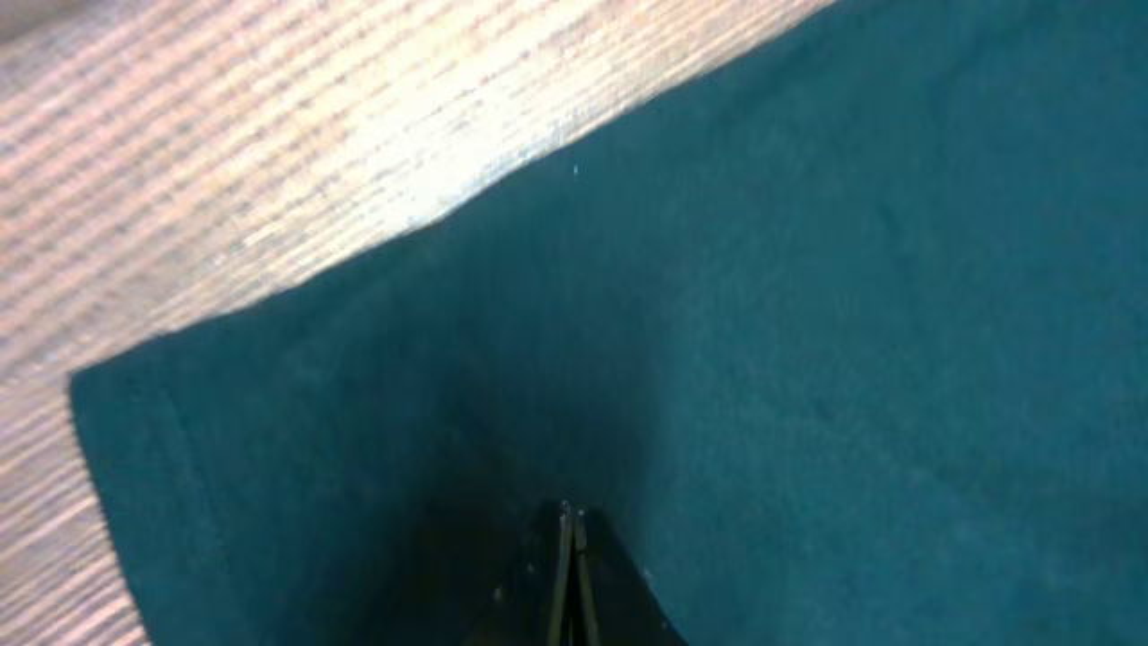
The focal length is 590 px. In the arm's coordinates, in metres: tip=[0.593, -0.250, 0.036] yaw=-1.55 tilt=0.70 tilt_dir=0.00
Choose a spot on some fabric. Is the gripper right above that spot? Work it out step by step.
Fabric: at (766, 331)
Going straight down, the gripper lands at: (568, 513)
Offset right in the image ≈ 0.048 m
Offset up in the image ≈ 0.043 m
Image right, in the arm's axes = (cos(yaw), sin(yaw)) = (cos(-1.55), sin(-1.55)) = (0.021, -1.000)
Image up, in the arm's axes = (-sin(yaw), cos(yaw)) = (1.000, 0.021)
Move = offset right × image right + offset up × image up = 0.048 × (0.021, -1.000) + 0.043 × (1.000, 0.021) = (0.044, -0.047) m
Target = tip + move = (0.593, -0.250) + (0.044, -0.047) = (0.637, -0.297) m
Length of the move = √(0.044² + (-0.047)²) = 0.064 m
Lined up (within 0.02 m)? 0.064 ≥ 0.02, so no
